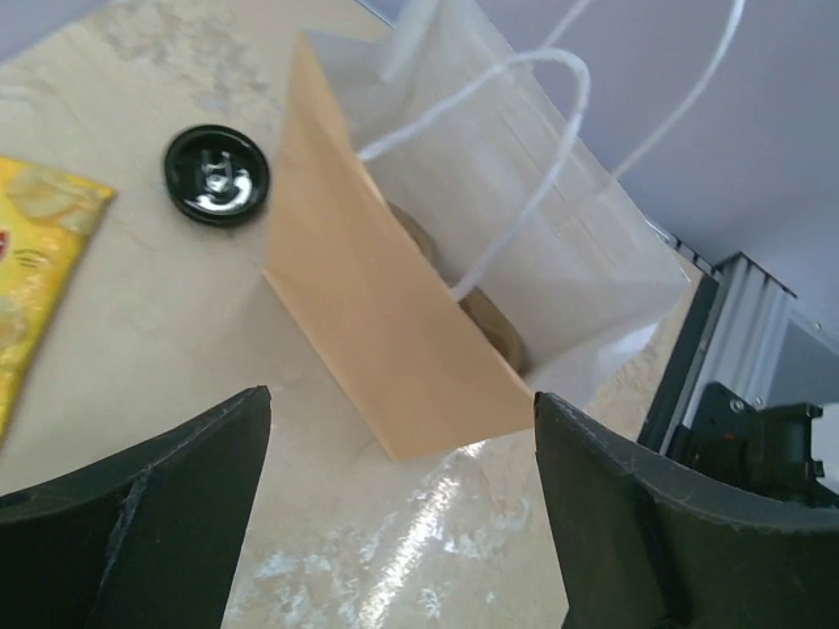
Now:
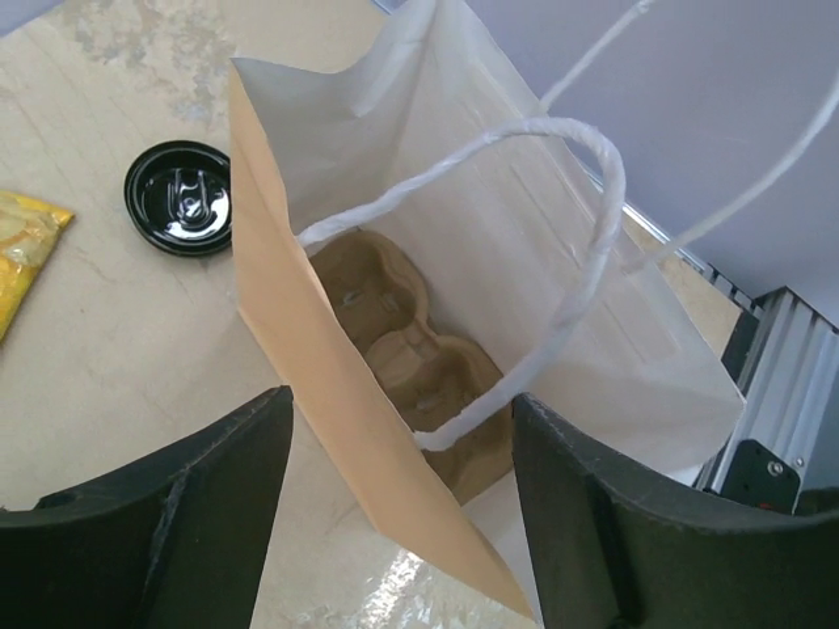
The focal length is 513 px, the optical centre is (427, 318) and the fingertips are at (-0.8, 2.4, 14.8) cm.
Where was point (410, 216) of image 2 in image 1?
[415, 177]
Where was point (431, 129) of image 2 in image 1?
[436, 94]
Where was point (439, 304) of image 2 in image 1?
[444, 261]
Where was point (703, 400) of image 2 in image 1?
[659, 287]
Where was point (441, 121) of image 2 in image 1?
[445, 90]
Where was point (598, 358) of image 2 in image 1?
[578, 273]
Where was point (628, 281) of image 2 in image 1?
[599, 199]
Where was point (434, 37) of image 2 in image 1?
[442, 19]
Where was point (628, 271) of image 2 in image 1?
[598, 191]
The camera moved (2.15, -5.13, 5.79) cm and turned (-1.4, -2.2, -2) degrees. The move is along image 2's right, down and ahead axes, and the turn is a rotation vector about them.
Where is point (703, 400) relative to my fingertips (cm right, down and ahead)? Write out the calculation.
Match in image 1: (659, 287)
Lens distortion: small
Corrected for the turn = (659, 287) rotated by (1.4, 2.2, 2) degrees = (685, 282)
Disparity in y = 282 − 400 = -118 px
Pixels from centre = 282 − 318 = -36 px
Depth = (focal length × move down − pixels from centre × move ahead) ÷ disparity = (513 × (-5.13) − (-36) × 5.79) ÷ (-118) = (-2631.69 − (-208.44)) ÷ (-118) = -2423.25 ÷ (-118) = 20.5 cm
Right of the camera = (x − centre x) × depth ÷ focal length = (703 − 427) × 20.5 ÷ 513 = 11.0 cm
Down from the camera = (y − centre y) × depth ÷ focal length = (400 − 318) × 20.5 ÷ 513 = 3.3 cm
From the fingertips = (right, down, depth) − fingertips = (11.0, 3.3, 20.5) − (-0.8, 2.4, 14.8) = (11.8, 0.9, 5.7) cm
Between the fingers? no
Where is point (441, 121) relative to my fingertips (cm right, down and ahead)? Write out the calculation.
Match in image 1: (445, 90)
Lens distortion: small
Corrected for the turn = (445, 90) rotated by (1.4, 2.2, 2) degrees = (473, 75)
Disparity in y = 75 − 121 = -46 px
Pixels from centre = 75 − 318 = -243 px
Depth = (focal length × move down − pixels from centre × move ahead) ÷ disparity = (513 × (-5.13) − (-243) × 5.79) ÷ (-46) = (-2631.69 − (-1406.97)) ÷ (-46) = -1224.72 ÷ (-46) = 26.6 cm
Right of the camera = (x − centre x) × depth ÷ focal length = (441 − 427) × 26.6 ÷ 513 = 0.7 cm
Down from the camera = (y − centre y) × depth ÷ focal length = (121 − 318) × 26.6 ÷ 513 = -10.2 cm
From the fingertips = (right, down, depth) − fingertips = (0.7, -10.2, 26.6) − (-0.8, 2.4, 14.8) = (1.5, -12.6, 11.8) cm
Between the fingers? no
